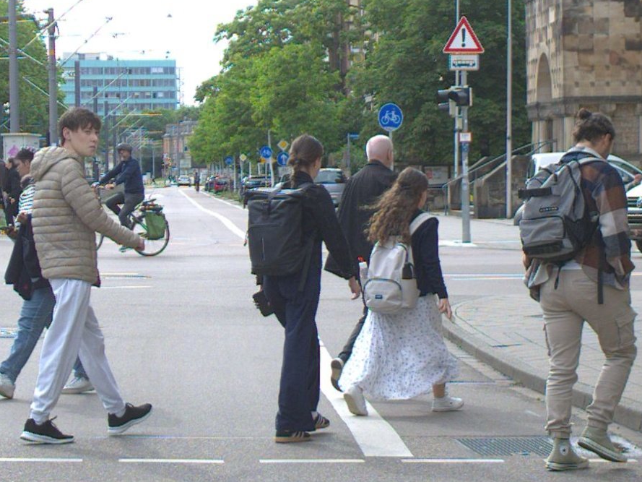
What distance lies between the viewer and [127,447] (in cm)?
1319

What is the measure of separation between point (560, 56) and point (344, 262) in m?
64.3

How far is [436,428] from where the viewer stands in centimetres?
1443

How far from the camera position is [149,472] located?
12.1m

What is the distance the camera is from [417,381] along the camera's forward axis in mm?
15171

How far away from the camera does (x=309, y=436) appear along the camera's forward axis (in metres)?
13.4

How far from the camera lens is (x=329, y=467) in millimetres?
12398

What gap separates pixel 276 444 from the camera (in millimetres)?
13525

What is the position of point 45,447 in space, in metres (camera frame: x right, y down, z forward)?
(-1.47, 1.10, 13.24)

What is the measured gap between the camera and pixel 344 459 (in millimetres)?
12762

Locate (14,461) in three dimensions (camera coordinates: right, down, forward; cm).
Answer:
(-155, 111, 1251)

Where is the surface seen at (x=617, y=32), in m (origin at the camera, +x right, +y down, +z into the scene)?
(8.63, -6.04, 72.57)

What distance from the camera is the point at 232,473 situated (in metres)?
12.2
